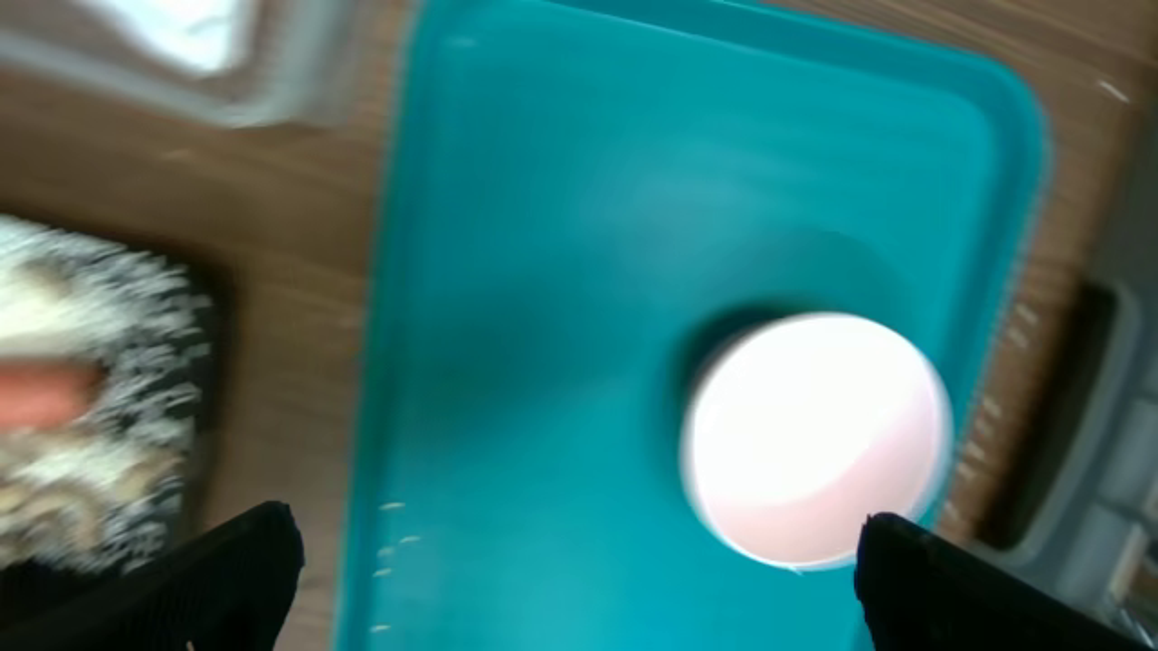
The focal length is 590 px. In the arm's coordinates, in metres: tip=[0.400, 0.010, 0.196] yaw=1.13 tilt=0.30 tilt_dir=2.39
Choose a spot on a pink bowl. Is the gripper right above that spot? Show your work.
Pink bowl: at (818, 424)
Spot straight below the gripper: (541, 327)
Offset right in the image ≈ 0.142 m
Offset up in the image ≈ -0.051 m
Image right, in the arm's axes = (cos(yaw), sin(yaw)) = (cos(1.13), sin(1.13)) = (0.427, 0.904)
Image up, in the arm's axes = (-sin(yaw), cos(yaw)) = (-0.904, 0.427)
Move = offset right × image right + offset up × image up = 0.142 × (0.427, 0.904) + (-0.051) × (-0.904, 0.427) = (0.107, 0.107) m
New position = tip + move = (0.400, 0.010) + (0.107, 0.107) = (0.507, 0.117) m
Length of the move = √(0.107² + 0.107²) = 0.151 m
Lined up (within 0.02 m)? 0.151 ≥ 0.02, so no
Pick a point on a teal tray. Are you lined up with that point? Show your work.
Teal tray: at (693, 169)
Spot straight below the gripper: (541, 327)
Offset right in the image ≈ 0.072 m
Offset up in the image ≈ 0.076 m
Image right, in the arm's axes = (cos(yaw), sin(yaw)) = (cos(1.13), sin(1.13)) = (0.427, 0.904)
Image up, in the arm's axes = (-sin(yaw), cos(yaw)) = (-0.904, 0.427)
Move = offset right × image right + offset up × image up = 0.072 × (0.427, 0.904) + 0.076 × (-0.904, 0.427) = (-0.038, 0.098) m
New position = tip + move = (0.400, 0.010) + (-0.038, 0.098) = (0.362, 0.108) m
Length of the move = √((-0.038)² + 0.098²) = 0.105 m
Lined up (within 0.02 m)? 0.105 ≥ 0.02, so no
